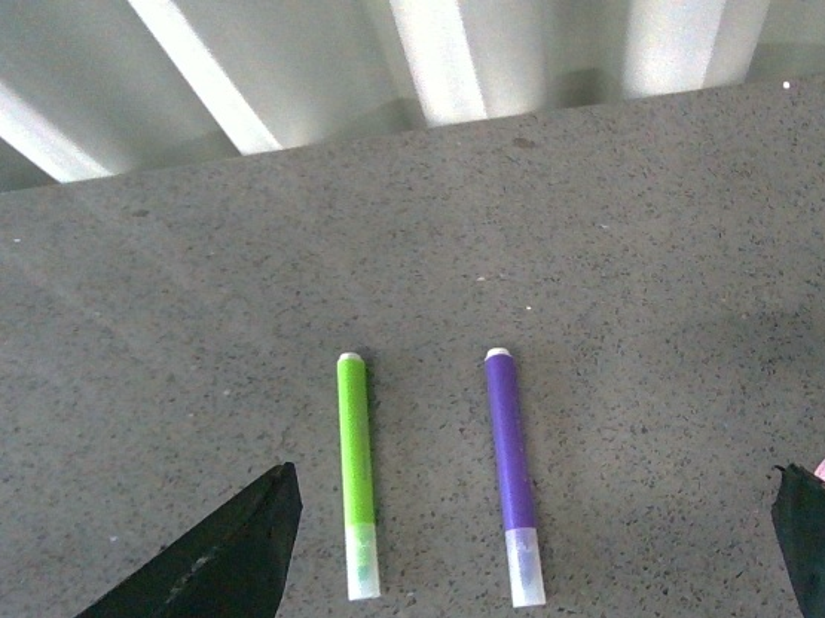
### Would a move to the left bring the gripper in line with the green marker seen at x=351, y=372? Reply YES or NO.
YES.

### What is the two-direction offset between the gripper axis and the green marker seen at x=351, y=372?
Left 7.8 cm, then down 10.2 cm.

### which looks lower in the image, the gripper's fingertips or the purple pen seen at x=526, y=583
The purple pen seen at x=526, y=583.

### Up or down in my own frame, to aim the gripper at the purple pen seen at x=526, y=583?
Down.

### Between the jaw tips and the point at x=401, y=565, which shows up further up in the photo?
The jaw tips.

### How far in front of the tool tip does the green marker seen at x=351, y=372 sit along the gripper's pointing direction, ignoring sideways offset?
21.1 cm.

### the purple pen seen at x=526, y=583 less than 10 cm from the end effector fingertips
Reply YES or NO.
NO.

